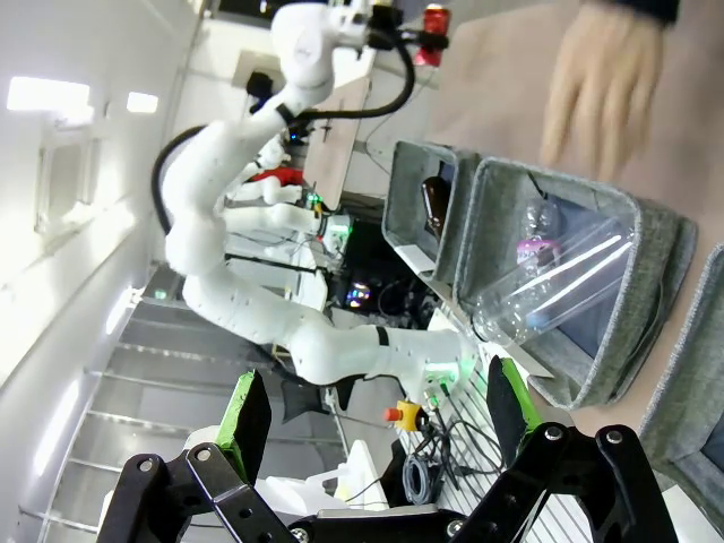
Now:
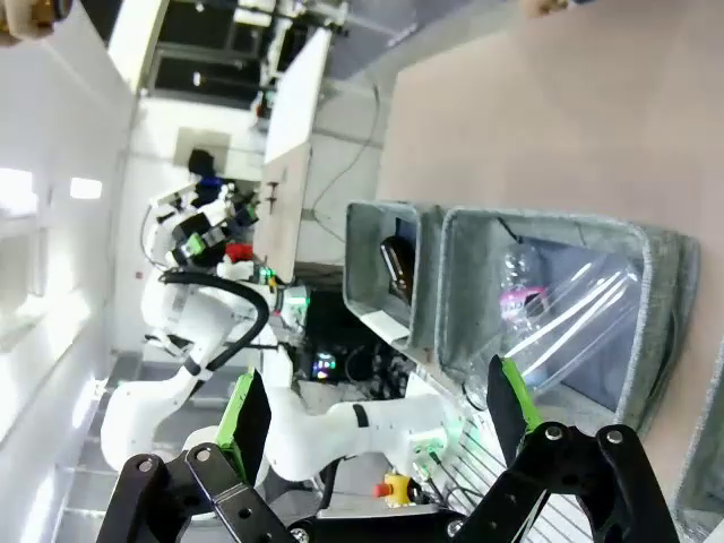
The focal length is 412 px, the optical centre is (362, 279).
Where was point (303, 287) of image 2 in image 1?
[347, 216]
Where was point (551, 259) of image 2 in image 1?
[569, 218]
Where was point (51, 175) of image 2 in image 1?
[108, 89]
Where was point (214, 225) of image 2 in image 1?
[267, 147]
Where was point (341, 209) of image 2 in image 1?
[391, 145]
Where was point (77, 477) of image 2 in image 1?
[103, 381]
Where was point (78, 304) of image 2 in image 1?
[124, 214]
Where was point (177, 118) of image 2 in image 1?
[239, 40]
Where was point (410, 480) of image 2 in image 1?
[419, 409]
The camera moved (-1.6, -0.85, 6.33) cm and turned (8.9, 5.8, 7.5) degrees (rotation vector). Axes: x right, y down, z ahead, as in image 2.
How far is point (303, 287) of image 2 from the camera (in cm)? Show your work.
In image 1: (347, 216)
Lens distortion: small
With the camera's turn undone = (347, 216) rotated by (-8.9, -5.8, -7.5) degrees = (301, 285)
Disparity in x = 301 - 303 = -2 px, too small to triangulate
Estimated depth: about 190.0 cm
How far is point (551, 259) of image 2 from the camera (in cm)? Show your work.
In image 1: (569, 218)
Lens distortion: too large to triangulate
Estimated depth: about 46.6 cm
